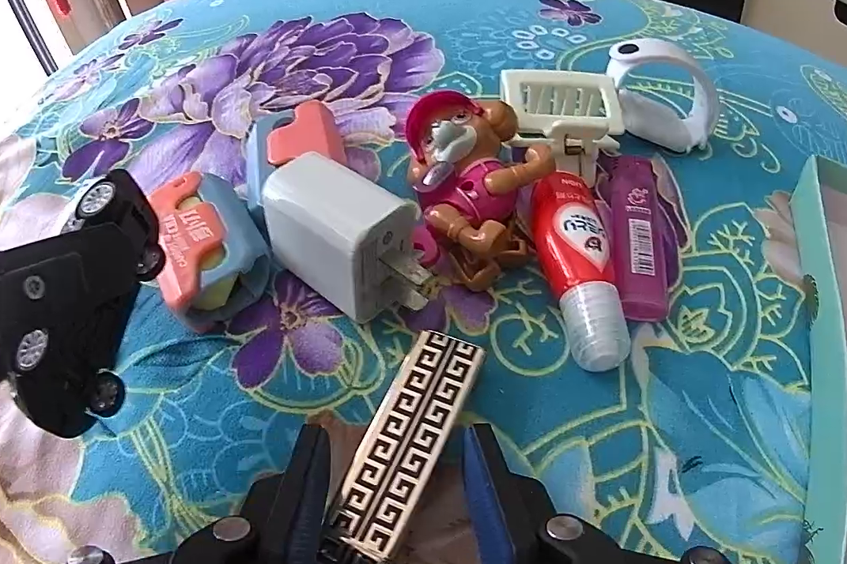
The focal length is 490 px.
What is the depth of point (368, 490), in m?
0.114
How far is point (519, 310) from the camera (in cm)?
15.7
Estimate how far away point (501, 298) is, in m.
0.161
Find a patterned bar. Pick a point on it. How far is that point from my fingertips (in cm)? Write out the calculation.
Where the fingertips would meet: at (394, 447), depth ~ 12.9 cm
Patterned bar: at (408, 432), depth ~ 12.2 cm
Forward = object depth - fingertip depth = 12.2 - 12.9 = -0.7 cm
Right of the fingertips ~ 0.3 cm
Down from the fingertips ~ -0.6 cm
Total distance = sqrt(forward**2 + right**2 + down**2) = sqrt((-0.7)**2 + 0.3**2 + (-0.6)**2) = 1.0 cm
